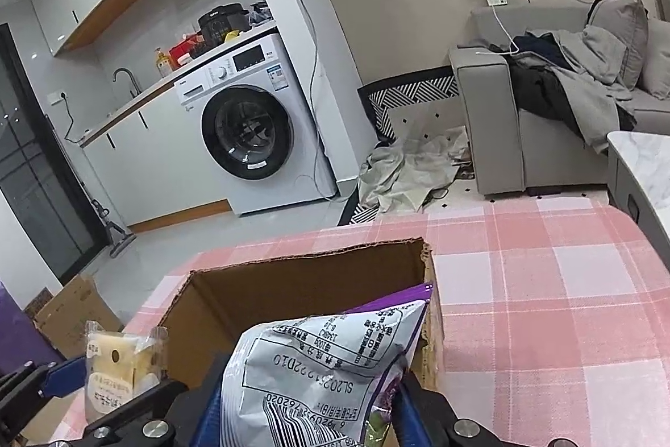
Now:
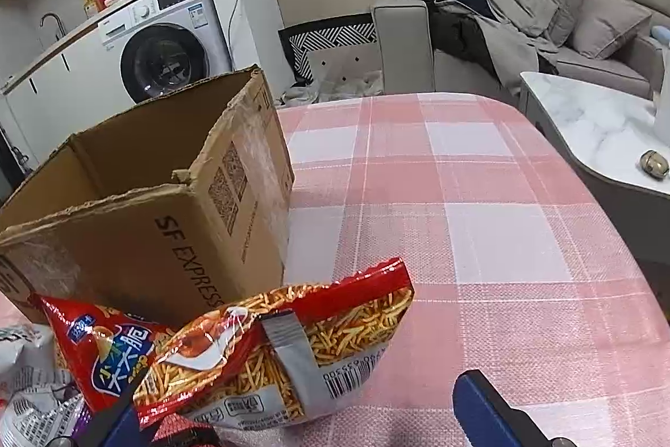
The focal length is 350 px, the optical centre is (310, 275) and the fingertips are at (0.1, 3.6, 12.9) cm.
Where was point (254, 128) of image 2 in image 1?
[433, 312]
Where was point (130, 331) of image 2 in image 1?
out of view
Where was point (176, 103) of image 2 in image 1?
[333, 264]
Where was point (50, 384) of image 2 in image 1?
out of view
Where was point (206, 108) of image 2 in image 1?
[367, 273]
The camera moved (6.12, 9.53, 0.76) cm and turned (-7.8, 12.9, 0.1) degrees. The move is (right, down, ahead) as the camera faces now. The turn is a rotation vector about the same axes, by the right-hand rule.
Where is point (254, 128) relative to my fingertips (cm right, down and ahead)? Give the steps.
Same point in image 1: (433, 312)
Lens distortion: too large to triangulate
Estimated depth ≈ 19.4 cm
Right of the camera ≈ -3.4 cm
Down from the camera ≈ -8.8 cm
Offset = (right, down, depth) - fingertips = (-3.4, -8.8, 19.4) - (0.1, 3.6, 12.9) = (-3.5, -12.4, 6.5) cm
Is that point where the fingertips would close? no
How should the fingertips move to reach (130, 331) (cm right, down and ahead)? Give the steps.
Same point in image 1: out of view, so can't triangulate
Estimated depth ≈ 14.9 cm
Right of the camera ≈ -8.6 cm
Down from the camera ≈ 2.6 cm
Offset = (right, down, depth) - fingertips = (-8.6, 2.6, 14.9) - (0.1, 3.6, 12.9) = (-8.7, -1.0, 2.0) cm
Is that point where the fingertips would close? no
